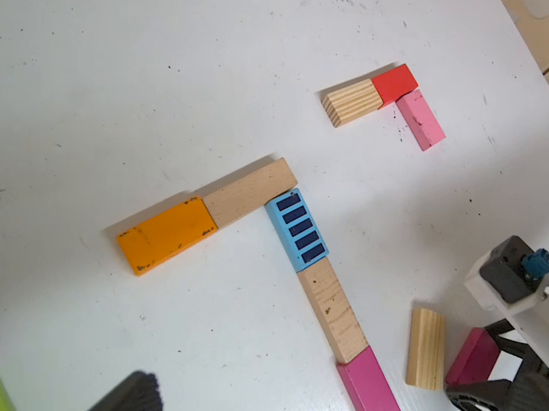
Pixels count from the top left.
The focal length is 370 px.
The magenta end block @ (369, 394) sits 27.8 cm from the camera.
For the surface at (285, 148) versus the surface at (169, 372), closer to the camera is the surface at (169, 372).
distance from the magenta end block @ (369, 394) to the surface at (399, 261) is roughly 11.1 cm
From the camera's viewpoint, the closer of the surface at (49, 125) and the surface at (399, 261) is the surface at (49, 125).
